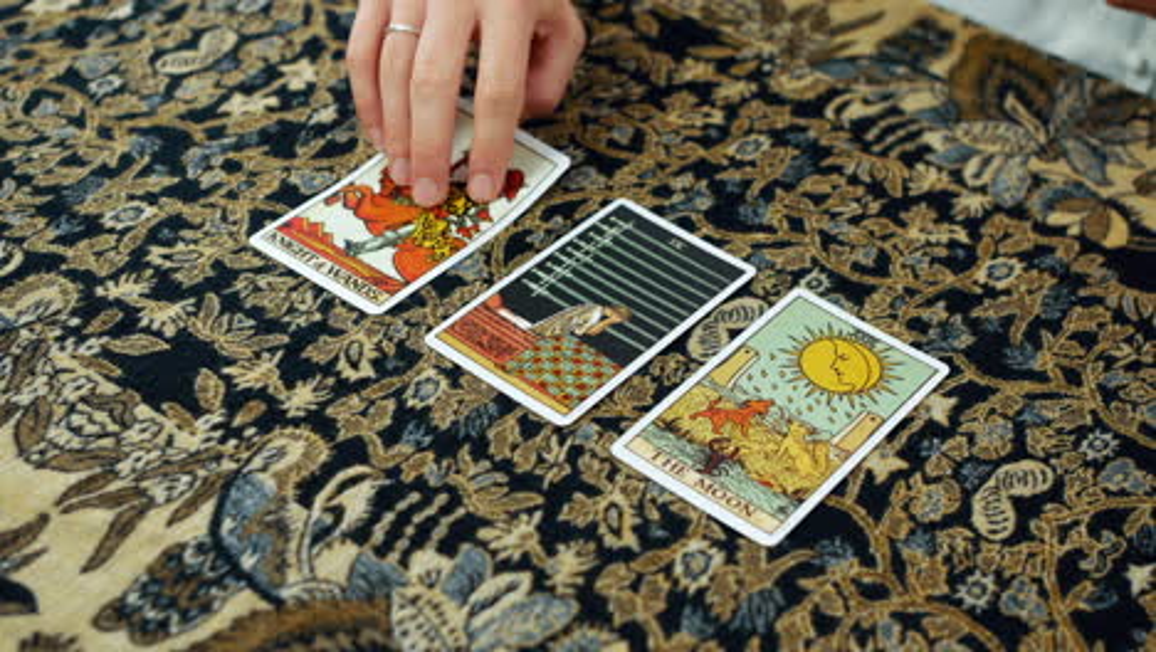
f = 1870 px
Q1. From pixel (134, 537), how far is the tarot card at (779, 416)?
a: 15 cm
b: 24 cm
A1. b: 24 cm

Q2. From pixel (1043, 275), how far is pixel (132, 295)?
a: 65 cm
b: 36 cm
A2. b: 36 cm

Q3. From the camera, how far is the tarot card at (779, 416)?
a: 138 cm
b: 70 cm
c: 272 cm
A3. b: 70 cm

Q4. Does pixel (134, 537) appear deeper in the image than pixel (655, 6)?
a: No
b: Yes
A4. a: No

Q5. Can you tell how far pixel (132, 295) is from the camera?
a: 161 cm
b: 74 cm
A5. b: 74 cm

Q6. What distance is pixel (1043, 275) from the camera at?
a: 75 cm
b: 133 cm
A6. a: 75 cm

